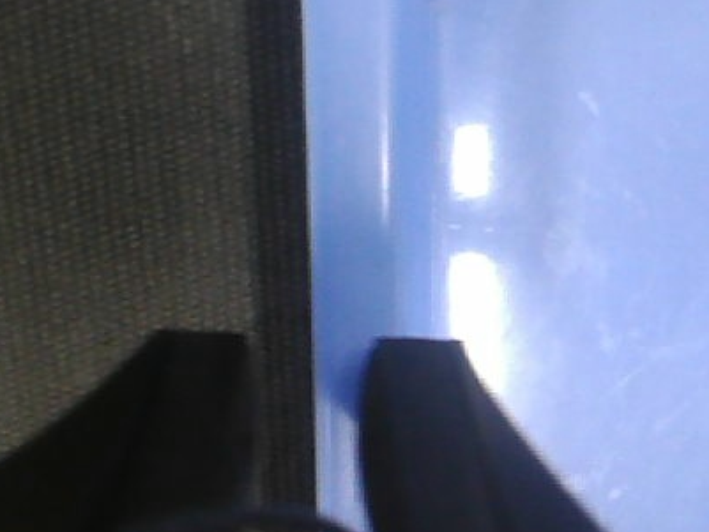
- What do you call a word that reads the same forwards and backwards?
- A palindrome
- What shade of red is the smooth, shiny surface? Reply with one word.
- Blue
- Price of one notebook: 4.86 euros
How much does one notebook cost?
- One notebook costs 4.86 euros.
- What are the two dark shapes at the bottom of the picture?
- The gripper's fingers
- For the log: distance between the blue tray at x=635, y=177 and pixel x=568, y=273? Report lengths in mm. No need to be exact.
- 21 millimetres
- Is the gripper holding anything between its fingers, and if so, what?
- The gripper doesn't appear to be holding anything, though it's hard to tell whether it is touching the surface below.
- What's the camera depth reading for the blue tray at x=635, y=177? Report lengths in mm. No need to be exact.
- 159 millimetres
